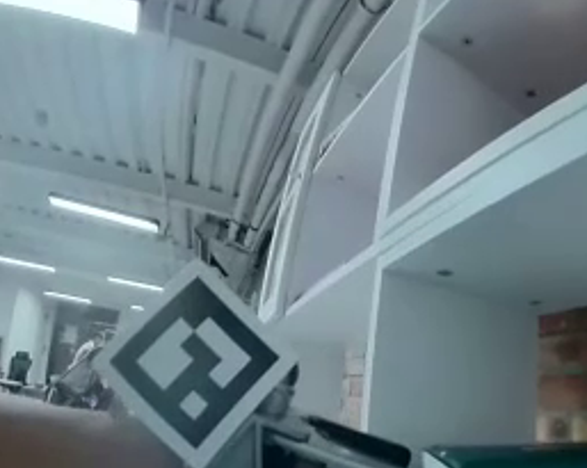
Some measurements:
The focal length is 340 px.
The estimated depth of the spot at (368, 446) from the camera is 16 cm.
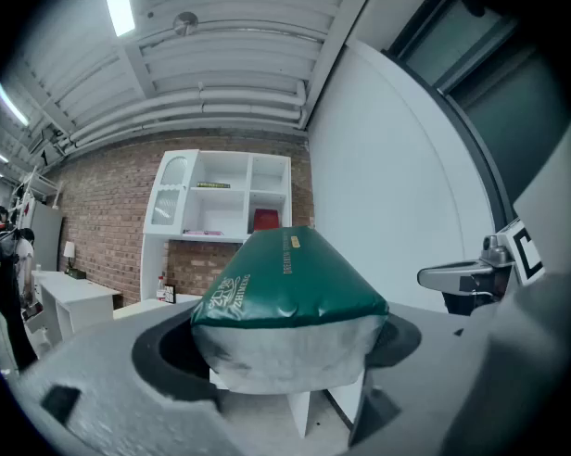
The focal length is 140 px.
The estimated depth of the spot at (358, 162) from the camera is 77 cm.
